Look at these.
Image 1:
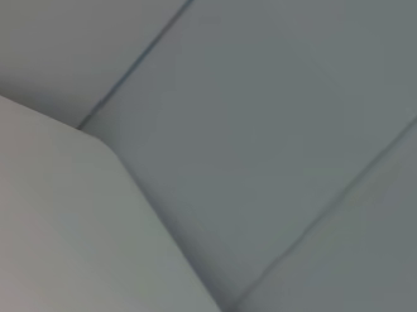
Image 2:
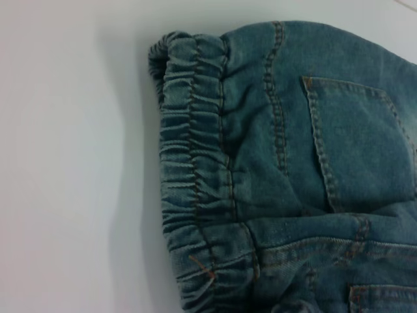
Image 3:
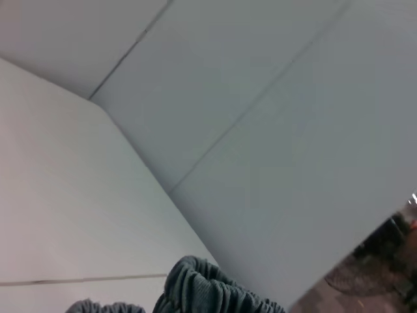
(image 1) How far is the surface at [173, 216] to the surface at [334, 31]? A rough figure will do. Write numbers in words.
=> thirty-two centimetres
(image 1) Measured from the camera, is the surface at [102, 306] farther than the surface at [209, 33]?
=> no
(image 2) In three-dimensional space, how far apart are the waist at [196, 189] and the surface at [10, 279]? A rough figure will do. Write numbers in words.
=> ten centimetres
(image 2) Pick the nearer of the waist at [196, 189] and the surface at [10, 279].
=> the surface at [10, 279]
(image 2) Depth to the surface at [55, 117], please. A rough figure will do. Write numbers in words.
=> twenty-one centimetres
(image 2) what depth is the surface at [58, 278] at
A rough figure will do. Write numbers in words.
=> nineteen centimetres
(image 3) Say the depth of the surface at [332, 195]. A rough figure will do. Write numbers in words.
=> seventy-nine centimetres
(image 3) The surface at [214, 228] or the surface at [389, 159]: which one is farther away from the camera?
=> the surface at [214, 228]
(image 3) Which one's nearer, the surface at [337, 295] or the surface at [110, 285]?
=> the surface at [110, 285]
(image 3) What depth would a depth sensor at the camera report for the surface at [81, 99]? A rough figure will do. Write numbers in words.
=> one hundred three centimetres
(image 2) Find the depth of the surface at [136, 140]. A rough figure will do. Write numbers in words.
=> twenty-three centimetres
